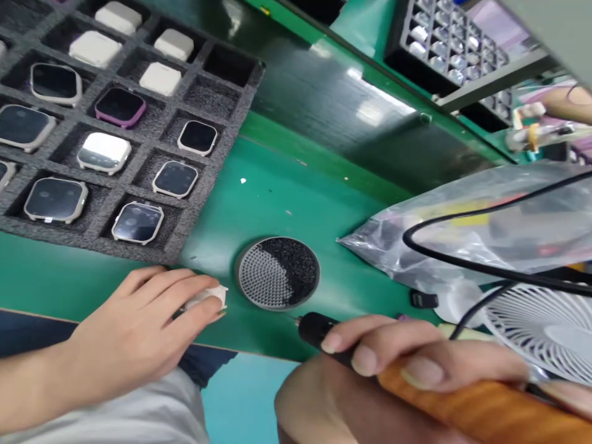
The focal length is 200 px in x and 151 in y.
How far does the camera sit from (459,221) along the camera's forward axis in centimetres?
36.0

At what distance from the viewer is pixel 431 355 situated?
135 millimetres

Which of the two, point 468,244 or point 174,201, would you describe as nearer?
point 174,201

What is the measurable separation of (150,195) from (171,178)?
0.03m

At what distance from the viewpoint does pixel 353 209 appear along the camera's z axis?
0.37m

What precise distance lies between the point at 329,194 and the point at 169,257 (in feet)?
0.90

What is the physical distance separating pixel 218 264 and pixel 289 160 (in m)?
0.23

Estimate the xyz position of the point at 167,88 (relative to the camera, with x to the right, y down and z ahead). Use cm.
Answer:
(-13.2, -19.2, 17.3)

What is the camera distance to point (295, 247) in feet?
0.89

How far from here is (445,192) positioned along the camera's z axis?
33.3cm

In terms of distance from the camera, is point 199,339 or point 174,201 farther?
point 199,339

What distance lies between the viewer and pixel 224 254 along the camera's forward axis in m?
0.23

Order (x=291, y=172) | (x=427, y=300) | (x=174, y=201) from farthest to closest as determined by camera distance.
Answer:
(x=427, y=300)
(x=291, y=172)
(x=174, y=201)

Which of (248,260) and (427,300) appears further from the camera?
(427,300)

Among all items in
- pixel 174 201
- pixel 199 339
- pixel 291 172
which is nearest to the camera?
pixel 174 201

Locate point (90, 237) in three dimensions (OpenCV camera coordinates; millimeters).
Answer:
(-165, 18, 116)

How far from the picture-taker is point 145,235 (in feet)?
0.49

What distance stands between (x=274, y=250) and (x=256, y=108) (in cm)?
28.7

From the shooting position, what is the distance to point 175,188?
0.555 ft

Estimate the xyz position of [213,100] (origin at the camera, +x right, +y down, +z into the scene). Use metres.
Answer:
(-0.099, -0.201, 0.220)

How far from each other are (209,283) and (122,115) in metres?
0.24

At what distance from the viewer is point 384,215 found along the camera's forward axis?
0.37 meters

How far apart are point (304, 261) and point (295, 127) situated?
28.2 cm
